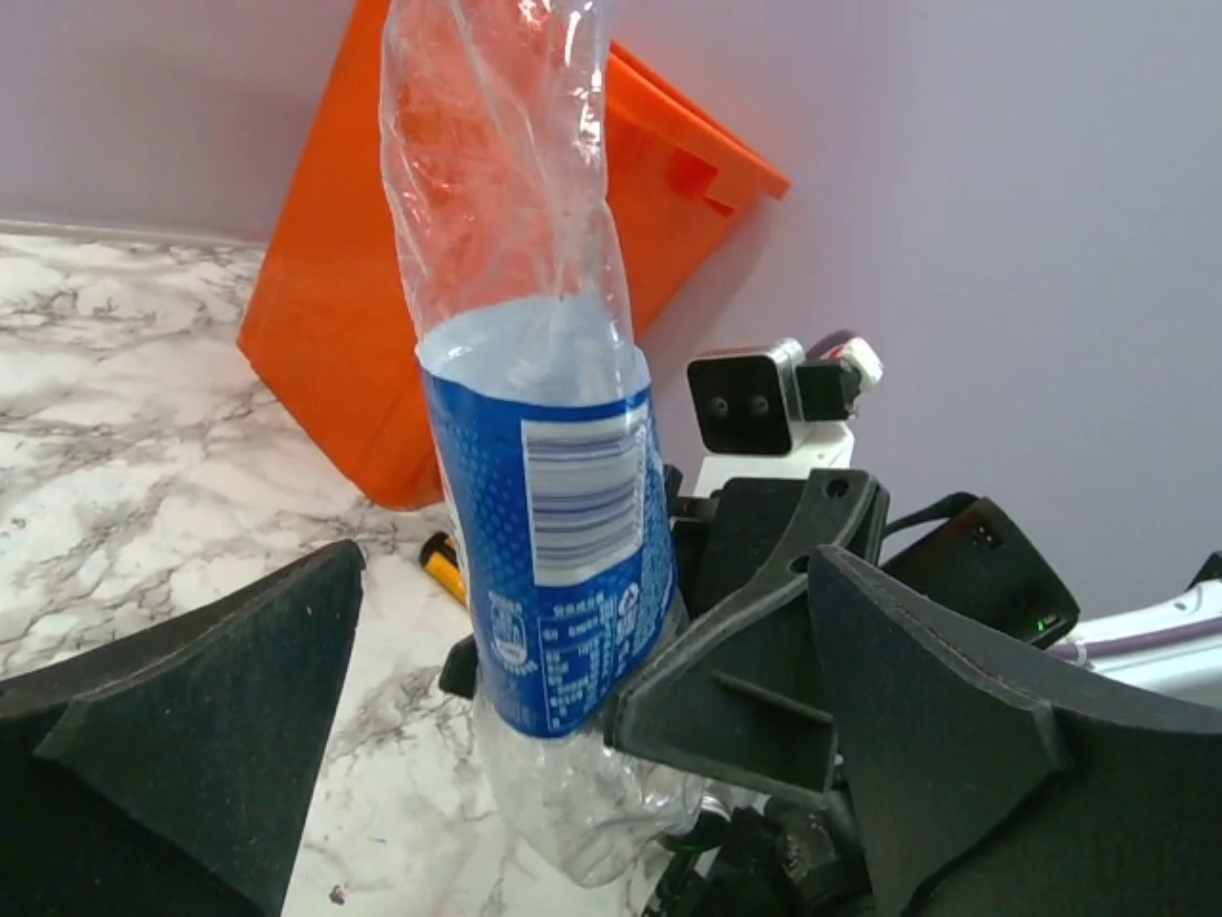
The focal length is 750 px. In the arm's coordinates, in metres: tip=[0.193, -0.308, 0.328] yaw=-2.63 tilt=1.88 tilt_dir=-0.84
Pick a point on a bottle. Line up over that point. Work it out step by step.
Bottle: pixel (493, 163)
Where the gripper would land: (583, 562)
Gap right in the picture ~ -0.052 m
Gap up in the picture ~ 0.007 m
Picture right, in the arm's axes = (cos(yaw), sin(yaw)) = (cos(-2.63), sin(-2.63)) = (-0.872, -0.490)
Picture up, in the arm's axes = (-sin(yaw), cos(yaw)) = (0.490, -0.872)
Move = gap right * picture right + gap up * picture up = -0.052 * (-0.872, -0.490) + 0.007 * (0.490, -0.872) = (0.049, 0.019) m
New position = tip + move = (0.193, -0.308) + (0.049, 0.019) = (0.242, -0.289) m
Length of the move = sqrt(0.049**2 + 0.019**2) = 0.053 m
Lined up already (within 0.02 m)? 0.053 >= 0.02, so no
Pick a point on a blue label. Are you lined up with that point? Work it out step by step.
Blue label: pixel (558, 497)
Where the gripper would land: (583, 562)
Gap right in the picture ~ -0.014 m
Gap up in the picture ~ -0.009 m (measured in the arm's xy plane; from this camera angle, the point appears above the landing spot)
Picture right, in the arm's axes = (cos(yaw), sin(yaw)) = (cos(-2.63), sin(-2.63)) = (-0.872, -0.490)
Picture up, in the arm's axes = (-sin(yaw), cos(yaw)) = (0.490, -0.872)
Move = gap right * picture right + gap up * picture up = -0.014 * (-0.872, -0.490) + (-0.009) * (0.490, -0.872) = (0.008, 0.015) m
New position = tip + move = (0.193, -0.308) + (0.008, 0.015) = (0.201, -0.293) m
Length of the move = sqrt(0.008**2 + 0.015**2) = 0.017 m
Lined up (within 0.02 m)? 0.017 < 0.02, so yes
